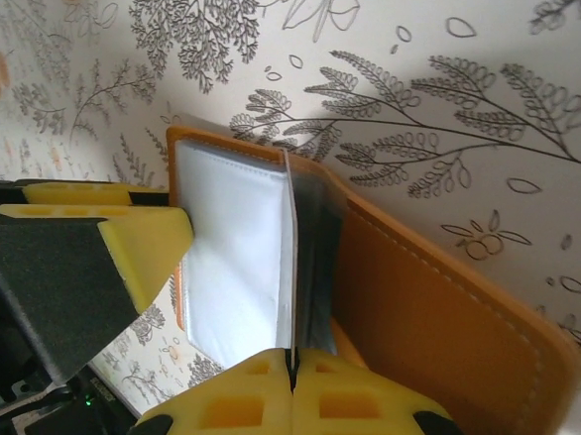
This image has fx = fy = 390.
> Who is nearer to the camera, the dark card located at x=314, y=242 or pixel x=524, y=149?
pixel x=524, y=149
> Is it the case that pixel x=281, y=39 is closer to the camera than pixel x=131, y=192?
yes
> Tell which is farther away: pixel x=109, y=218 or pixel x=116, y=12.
pixel x=116, y=12
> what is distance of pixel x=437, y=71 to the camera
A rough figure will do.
90 mm
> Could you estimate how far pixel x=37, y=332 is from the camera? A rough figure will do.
119 mm
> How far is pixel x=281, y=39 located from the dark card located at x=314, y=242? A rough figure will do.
62 mm
